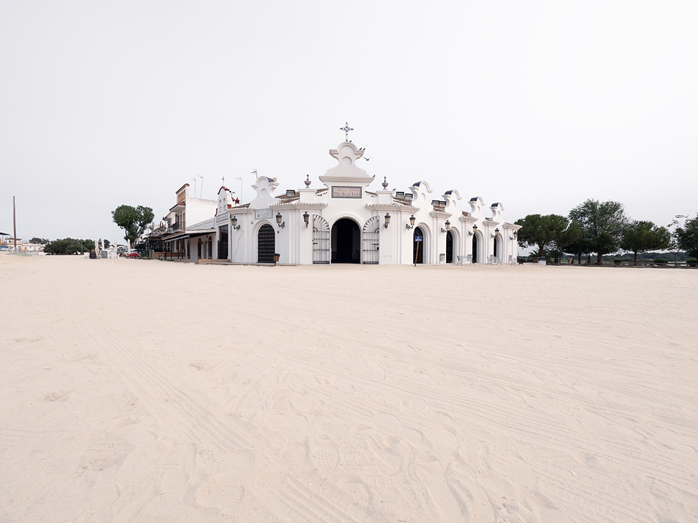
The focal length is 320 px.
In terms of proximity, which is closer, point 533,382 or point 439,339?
point 533,382

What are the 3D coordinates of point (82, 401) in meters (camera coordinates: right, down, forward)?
(-2.19, 1.15, 2.64)

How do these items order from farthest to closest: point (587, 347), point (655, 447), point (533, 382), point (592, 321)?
point (592, 321)
point (587, 347)
point (533, 382)
point (655, 447)

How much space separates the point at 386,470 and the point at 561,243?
46.4 meters

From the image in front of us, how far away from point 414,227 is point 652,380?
20.3 m

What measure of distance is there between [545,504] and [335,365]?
214 centimetres

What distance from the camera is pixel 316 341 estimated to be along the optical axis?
167 inches

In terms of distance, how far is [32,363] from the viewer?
11.1 feet

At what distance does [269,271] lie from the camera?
54.4 ft

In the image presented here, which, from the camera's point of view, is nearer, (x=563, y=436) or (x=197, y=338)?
(x=563, y=436)

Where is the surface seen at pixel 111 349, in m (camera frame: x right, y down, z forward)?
(-2.88, 1.07, 3.89)

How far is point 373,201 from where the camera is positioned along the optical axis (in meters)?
22.6

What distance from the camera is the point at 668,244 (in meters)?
33.5

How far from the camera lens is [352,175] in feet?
73.0

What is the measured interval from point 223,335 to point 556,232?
4462cm

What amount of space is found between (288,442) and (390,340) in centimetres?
236

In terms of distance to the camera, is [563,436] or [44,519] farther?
[563,436]

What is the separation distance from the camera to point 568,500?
1674mm

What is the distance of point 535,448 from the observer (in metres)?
2.07

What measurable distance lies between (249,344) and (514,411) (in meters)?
3.03

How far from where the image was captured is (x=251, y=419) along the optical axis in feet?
7.87

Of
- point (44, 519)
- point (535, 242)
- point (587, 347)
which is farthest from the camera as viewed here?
point (535, 242)

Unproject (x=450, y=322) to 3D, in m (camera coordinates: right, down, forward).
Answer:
(1.64, 0.99, 5.18)
